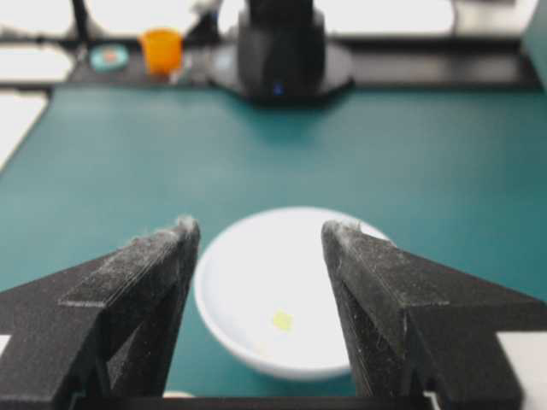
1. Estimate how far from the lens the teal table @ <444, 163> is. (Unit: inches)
24.6 in
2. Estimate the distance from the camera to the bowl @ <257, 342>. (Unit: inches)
16.1 in
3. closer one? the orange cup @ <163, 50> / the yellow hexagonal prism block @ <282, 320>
the yellow hexagonal prism block
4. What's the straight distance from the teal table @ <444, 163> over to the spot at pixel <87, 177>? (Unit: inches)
15.6 in
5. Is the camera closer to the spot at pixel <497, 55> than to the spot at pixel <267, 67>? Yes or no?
no
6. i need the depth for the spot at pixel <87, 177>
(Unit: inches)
23.9 in
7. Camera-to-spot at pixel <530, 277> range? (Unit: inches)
19.1 in
